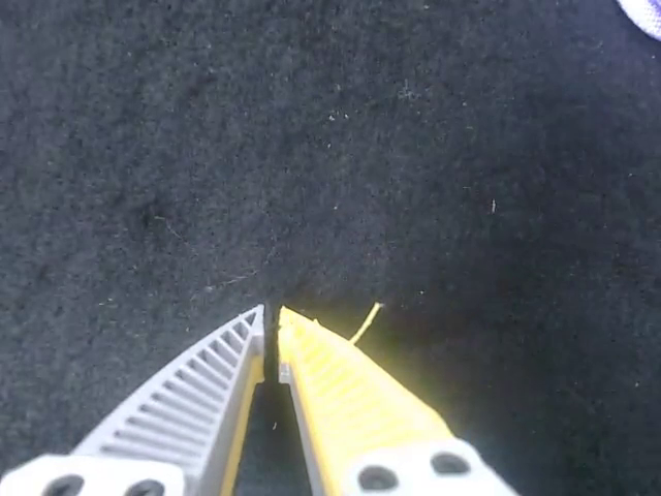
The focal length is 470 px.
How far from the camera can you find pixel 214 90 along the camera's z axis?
5.73 inches

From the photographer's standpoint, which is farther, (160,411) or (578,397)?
(578,397)

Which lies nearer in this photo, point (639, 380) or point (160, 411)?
point (160, 411)

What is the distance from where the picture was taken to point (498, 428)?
138 mm

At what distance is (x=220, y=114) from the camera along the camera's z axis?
0.145m

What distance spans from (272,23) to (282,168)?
4.6cm

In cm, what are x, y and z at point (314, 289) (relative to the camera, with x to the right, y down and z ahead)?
(-0.1, 1.4, 13.6)

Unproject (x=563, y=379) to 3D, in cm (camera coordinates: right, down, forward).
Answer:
(7.2, 4.1, 14.0)

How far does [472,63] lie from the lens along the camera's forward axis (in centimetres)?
14.7

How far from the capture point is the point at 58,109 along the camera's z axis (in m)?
0.144

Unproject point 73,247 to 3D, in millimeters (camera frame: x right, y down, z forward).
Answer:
(-73, 2, 141)

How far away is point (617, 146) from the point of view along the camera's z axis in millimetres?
146

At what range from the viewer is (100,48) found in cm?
14.6

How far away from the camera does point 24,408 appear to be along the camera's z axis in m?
0.137

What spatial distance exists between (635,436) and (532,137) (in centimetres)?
9.4

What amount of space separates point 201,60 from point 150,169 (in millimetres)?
38

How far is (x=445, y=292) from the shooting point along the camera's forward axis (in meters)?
0.141

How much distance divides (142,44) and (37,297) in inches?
3.25

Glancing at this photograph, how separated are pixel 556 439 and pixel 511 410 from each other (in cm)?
1.5

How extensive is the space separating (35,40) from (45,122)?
26mm
